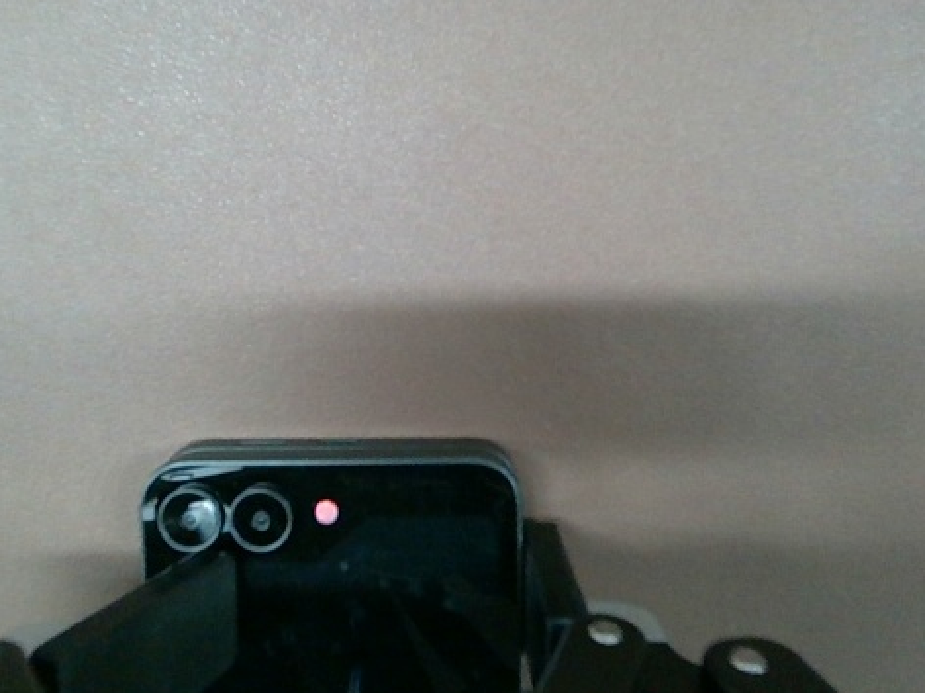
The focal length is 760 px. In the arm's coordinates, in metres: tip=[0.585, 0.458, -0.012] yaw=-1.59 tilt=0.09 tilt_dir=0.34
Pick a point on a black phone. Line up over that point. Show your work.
Black phone: pixel (332, 564)
Where the gripper would land: (378, 558)
Offset right in the picture ≈ -0.007 m
Offset up in the picture ≈ 0.008 m
Picture right, in the arm's axes = (cos(yaw), sin(yaw)) = (cos(-1.59), sin(-1.59)) = (-0.019, -1.000)
Picture up, in the arm's axes = (-sin(yaw), cos(yaw)) = (1.000, -0.019)
Move = offset right × picture right + offset up × picture up = -0.007 × (-0.019, -1.000) + 0.008 × (1.000, -0.019) = (0.008, 0.007) m
New position = tip + move = (0.585, 0.458) + (0.008, 0.007) = (0.593, 0.465) m
Length of the move = √(0.008² + 0.007²) = 0.011 m
Lined up already (within 0.02 m)? 0.011 < 0.02, so yes
